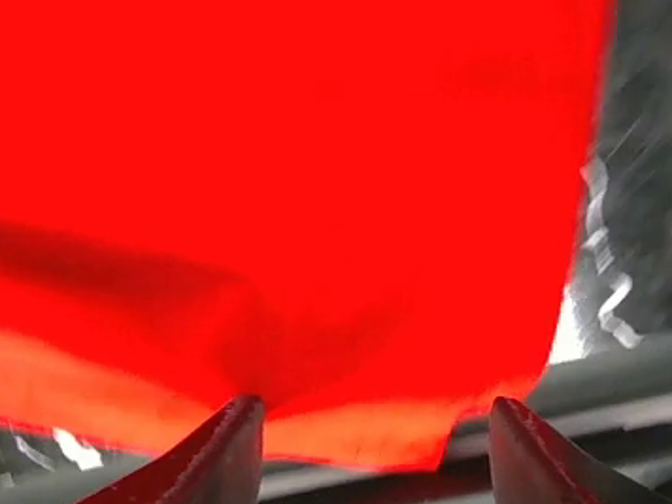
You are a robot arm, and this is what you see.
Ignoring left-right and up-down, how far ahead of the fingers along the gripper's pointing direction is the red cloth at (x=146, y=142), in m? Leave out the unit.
0.042
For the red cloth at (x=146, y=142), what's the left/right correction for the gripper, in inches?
left 1.8
